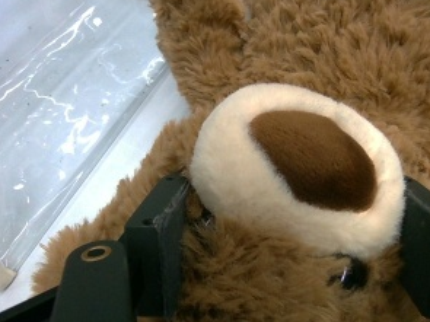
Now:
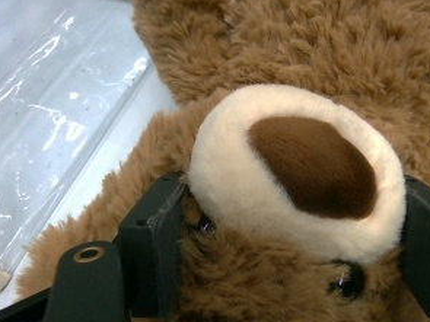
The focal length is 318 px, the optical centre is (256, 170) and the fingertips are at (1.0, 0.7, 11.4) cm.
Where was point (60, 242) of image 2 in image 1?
[74, 241]
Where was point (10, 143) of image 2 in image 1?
[21, 134]
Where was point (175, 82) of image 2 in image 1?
[192, 93]
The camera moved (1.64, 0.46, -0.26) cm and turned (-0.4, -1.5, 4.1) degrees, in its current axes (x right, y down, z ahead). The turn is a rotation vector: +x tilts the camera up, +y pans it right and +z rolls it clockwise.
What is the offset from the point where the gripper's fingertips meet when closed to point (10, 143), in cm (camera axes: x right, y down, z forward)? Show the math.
Same point in image 1: (21, 134)
Lens distortion: small
Corrected for the turn = (21, 134) rotated by (0.4, 1.5, -4.1) degrees = (31, 149)
Disparity in x = 31 - 10 = 21 px
Pixels from centre = 31 - 256 = -225 px
Depth = (focal length * move right - pixels from centre * move ahead) / disparity = (318 * 1.64 - (-225) * (-0.26)) / 21 = (521.52 - 58.5) / 21 = 463.02 / 21 = 22.0 cm
Right of the camera ≈ -17.2 cm
Down from the camera ≈ -1.9 cm
Offset = (right, down, depth) - fingertips = (-17.2, -1.9, 22.0) - (1.0, 0.7, 11.4) = (-18.2, -2.6, 10.6) cm
Is that point where the fingertips would close? no
